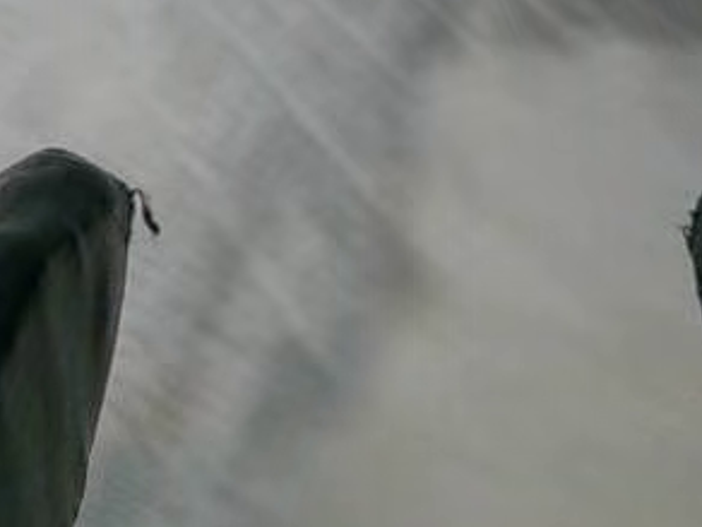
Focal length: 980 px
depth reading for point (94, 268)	90 mm
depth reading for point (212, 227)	596 mm
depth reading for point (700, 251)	109 mm
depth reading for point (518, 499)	317 mm
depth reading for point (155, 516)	458 mm
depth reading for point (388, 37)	779 mm
